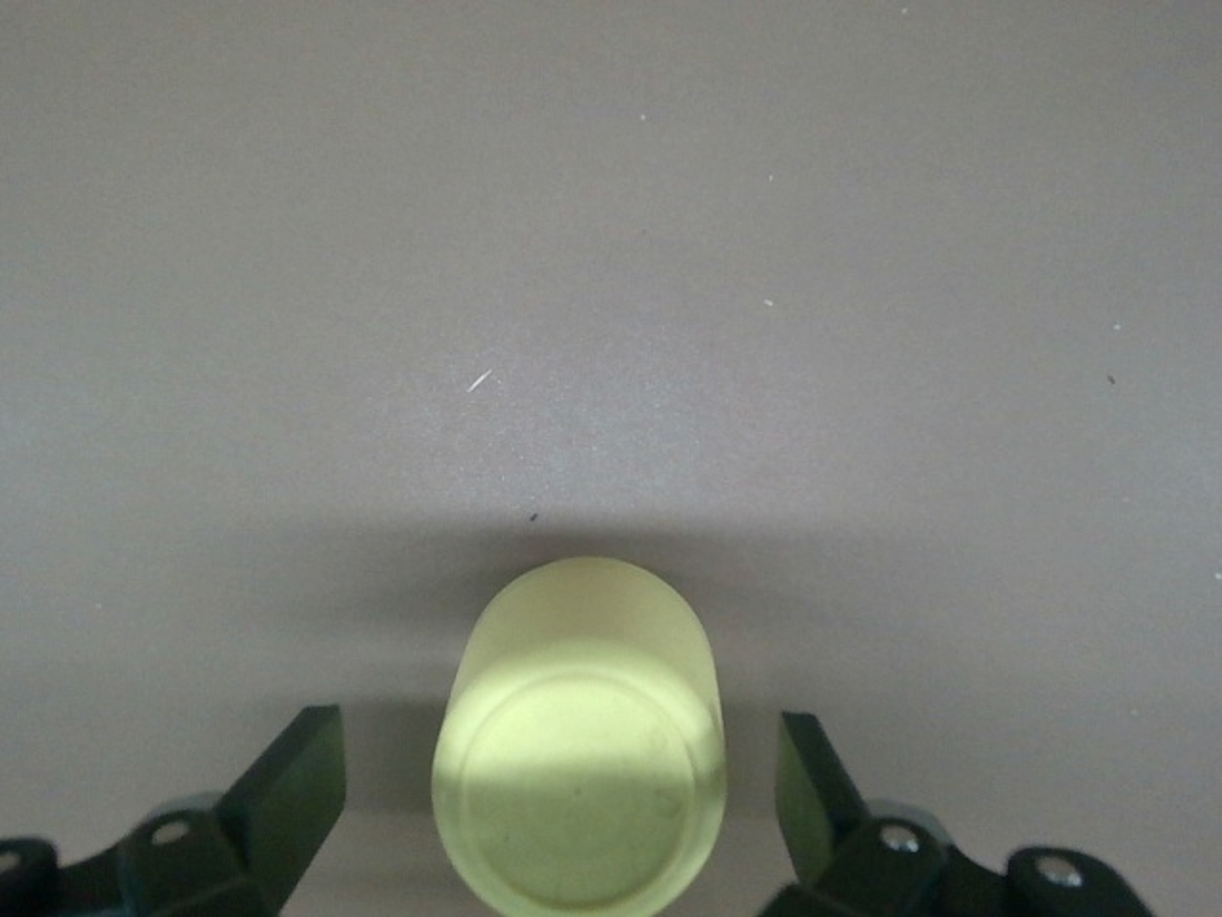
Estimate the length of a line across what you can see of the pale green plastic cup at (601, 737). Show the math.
Real size ≈ 5.4 cm
Edge pixels: (440, 737), (722, 737)
Size in the image = 722 - 440 = 282 px
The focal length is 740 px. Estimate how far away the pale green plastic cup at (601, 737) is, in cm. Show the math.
Distance = focal length · real size / size in the image = 740 · 5.4 / 282 = 14.2 cm
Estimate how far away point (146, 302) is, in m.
0.222
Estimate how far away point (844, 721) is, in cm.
22.0
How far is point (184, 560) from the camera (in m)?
0.219
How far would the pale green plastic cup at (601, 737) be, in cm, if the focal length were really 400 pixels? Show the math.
Distance = focal length · real size / size in the image = 400 · 5.4 / 282 = 7.7 cm
